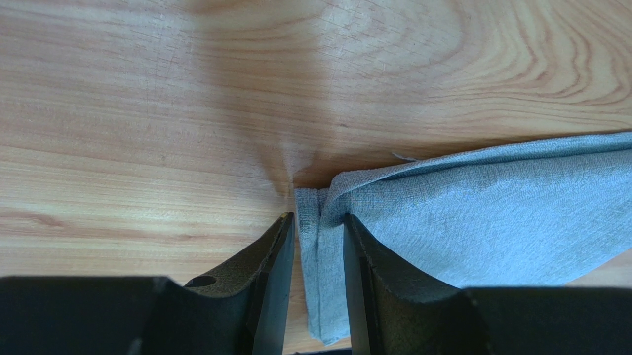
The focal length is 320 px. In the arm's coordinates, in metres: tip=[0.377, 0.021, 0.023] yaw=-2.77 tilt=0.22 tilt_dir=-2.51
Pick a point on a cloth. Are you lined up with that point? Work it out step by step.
Cloth: at (505, 215)
Spot straight below the gripper: (318, 219)
Error right in the picture ≈ 0.109 m
Error up in the picture ≈ -0.025 m
Picture right, in the arm's axes = (cos(yaw), sin(yaw)) = (cos(-2.77), sin(-2.77)) = (-0.932, -0.363)
Picture up, in the arm's axes = (-sin(yaw), cos(yaw)) = (0.363, -0.932)
Move = error right * picture right + error up * picture up = 0.109 * (-0.932, -0.363) + (-0.025) * (0.363, -0.932) = (-0.111, -0.016) m
Target = tip + move = (0.377, 0.021) + (-0.111, -0.016) = (0.266, 0.005) m
Length of the move = sqrt((-0.111)^2 + (-0.016)^2) = 0.112 m
Lined up (within 0.02 m)? 0.112 >= 0.02, so no
